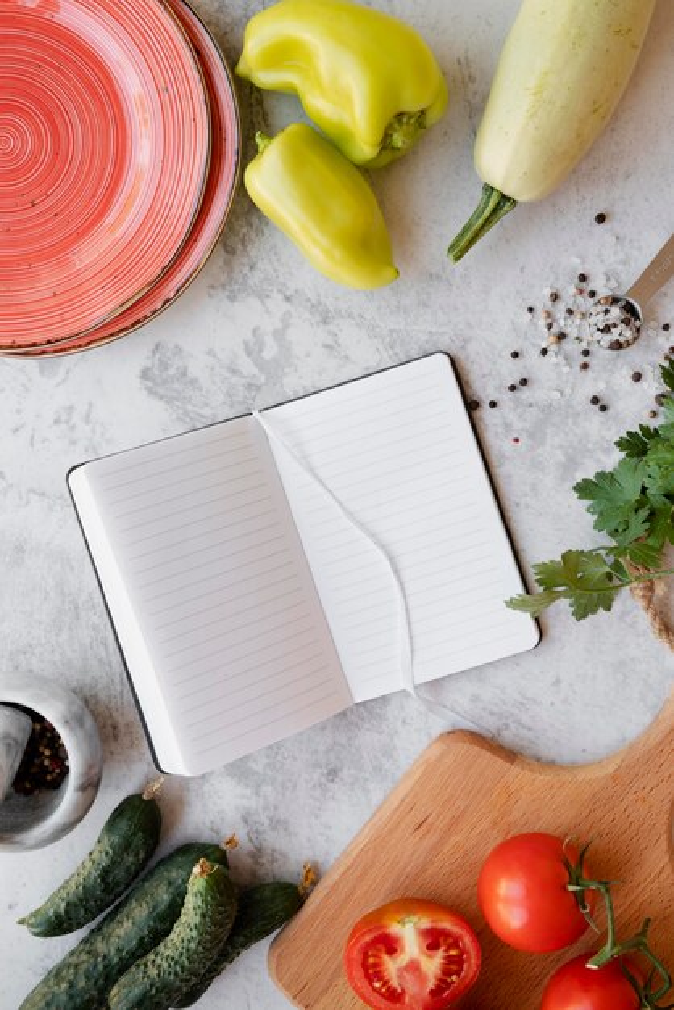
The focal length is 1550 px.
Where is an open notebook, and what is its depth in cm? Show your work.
Position in the image: (295, 560)
Edges: (118, 638), (489, 483)
Size in the image = sqrt((489 - 118)**2 + (638 - 483)**2) = 402 px
True size ~ 19.3 cm
Depth = focal length * true size / size in the image = 1550 * 19.3 / 402 = 74.4 cm
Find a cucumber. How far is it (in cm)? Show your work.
Position in the image: (121, 934)
Edges: (47, 1009), (212, 844)
Size in the image = sqrt((212 - 47)**2 + (1009 - 844)**2) = 233 px
True size ~ 10.9 cm
Depth = focal length * true size / size in the image = 1550 * 10.9 / 233 = 72.5 cm
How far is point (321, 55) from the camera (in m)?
0.69
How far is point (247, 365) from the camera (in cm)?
74.8
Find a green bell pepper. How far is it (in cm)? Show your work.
Position in the image: (321, 207)
Edges: (263, 134), (384, 283)
Size in the image = sqrt((384 - 263)**2 + (283 - 134)**2) = 192 px
True size ~ 8.8 cm
Depth = focal length * true size / size in the image = 1550 * 8.8 / 192 = 71.0 cm
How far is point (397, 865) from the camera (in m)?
0.74
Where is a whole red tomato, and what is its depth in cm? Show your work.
Position in the image: (531, 893)
Edges: (513, 838), (550, 949)
Size in the image = sqrt((550 - 513)**2 + (949 - 838)**2) = 117 px
True size ~ 5.3 cm
Depth = focal length * true size / size in the image = 1550 * 5.3 / 117 = 70.2 cm
